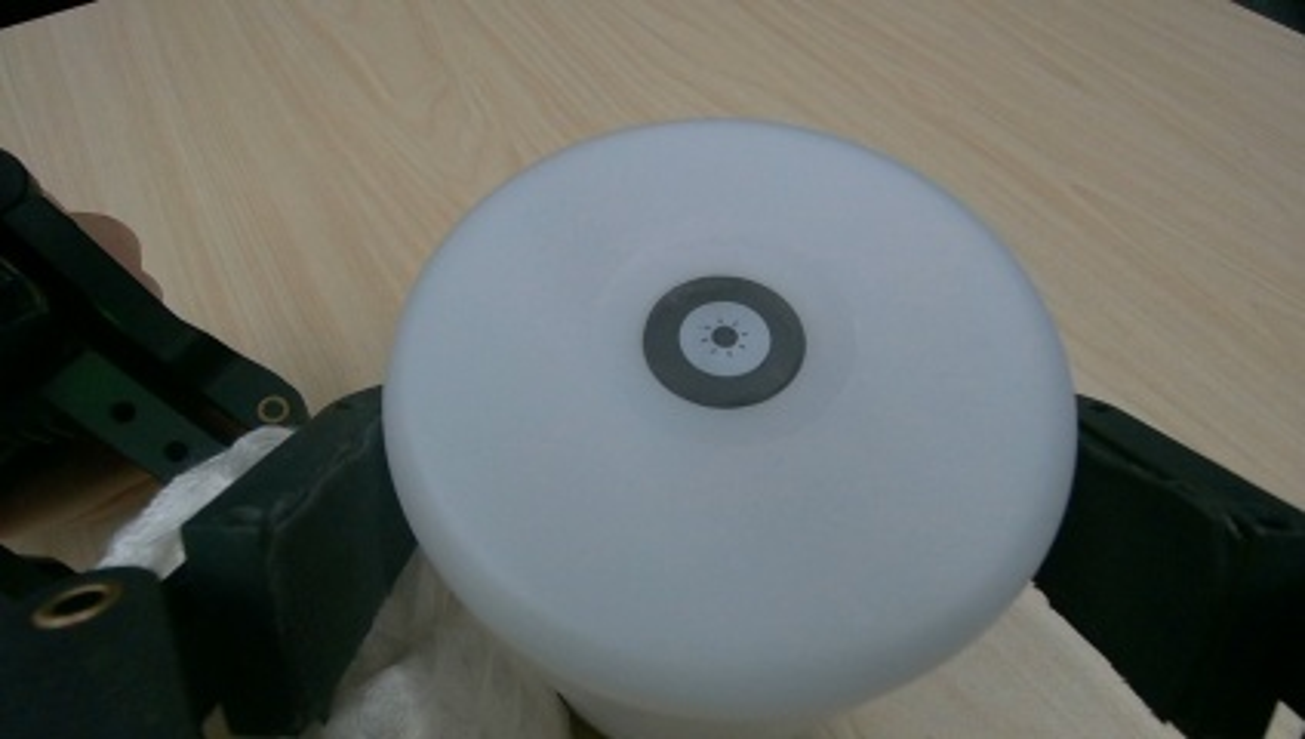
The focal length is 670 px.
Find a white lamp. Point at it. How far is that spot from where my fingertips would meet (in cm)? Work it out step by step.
Where the fingertips would meet: at (704, 407), depth ≈ 11.2 cm
White lamp: at (724, 448), depth ≈ 7.2 cm
Ahead = object depth - fingertip depth = 7.2 - 11.2 = -4.0 cm
Right of the fingertips ≈ -0.1 cm
Down from the fingertips ≈ 0.2 cm
Total distance = √(ahead² + right² + down²) = √((-4.0)² + (-0.1)² + 0.2²) = 4.0 cm
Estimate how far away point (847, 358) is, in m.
0.078
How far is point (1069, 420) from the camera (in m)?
0.066
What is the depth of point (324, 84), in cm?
30.8
